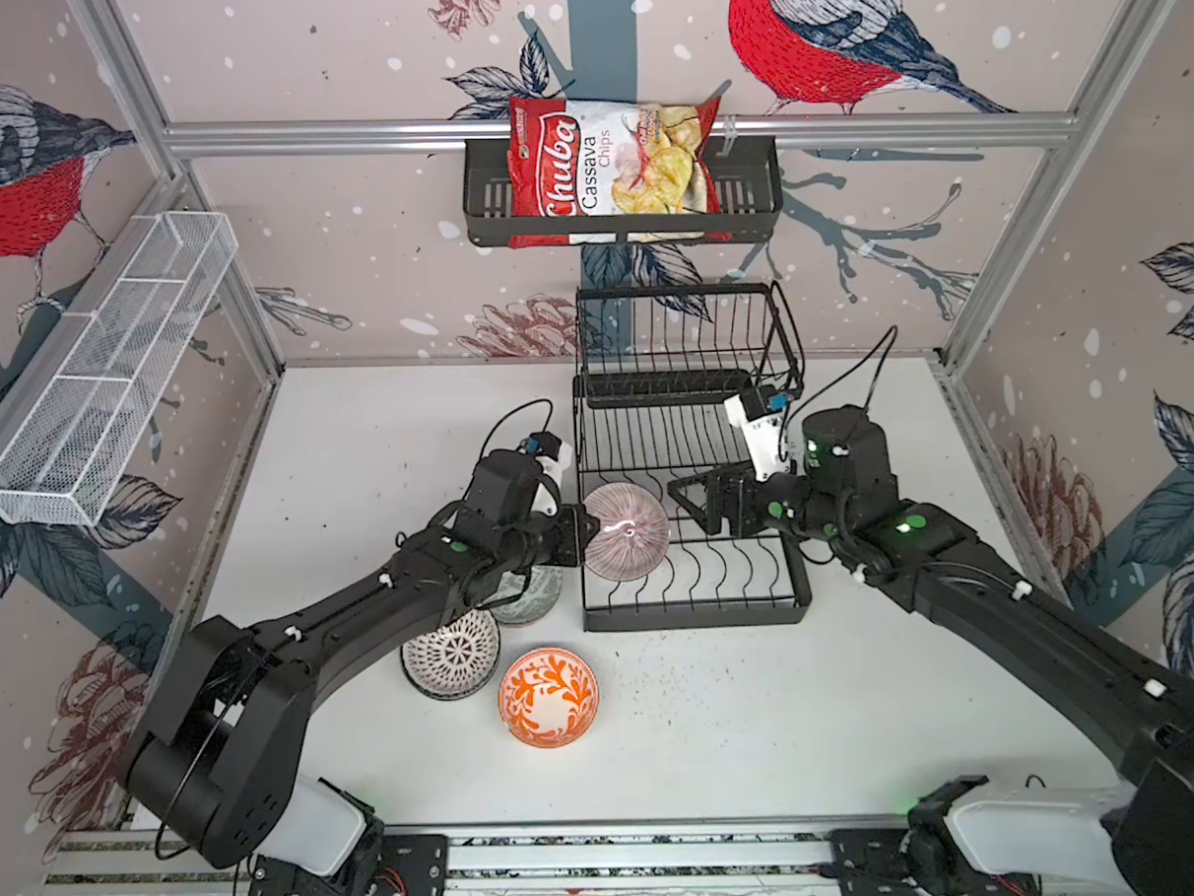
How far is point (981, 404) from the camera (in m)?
1.220
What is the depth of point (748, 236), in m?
0.933
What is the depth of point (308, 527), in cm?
103.2
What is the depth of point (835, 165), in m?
1.024
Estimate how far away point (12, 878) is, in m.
0.747
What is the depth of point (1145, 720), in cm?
43.3
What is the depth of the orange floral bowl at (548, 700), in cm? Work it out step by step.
Opposite edges: (510, 662), (586, 738)
Real size ≈ 12.2 cm
Size in the image = √((586 − 510)² + (738 − 662)²) = 107 px
Focal length ≈ 720 px
Depth = focal length × real size / size in the image = 720 × 12.2 / 107 = 82.1 cm
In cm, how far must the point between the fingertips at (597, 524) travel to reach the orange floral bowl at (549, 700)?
21.8
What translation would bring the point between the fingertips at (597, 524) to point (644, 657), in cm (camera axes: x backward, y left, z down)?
-2.9, -6.0, 17.1
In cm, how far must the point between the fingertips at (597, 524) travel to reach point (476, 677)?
22.6
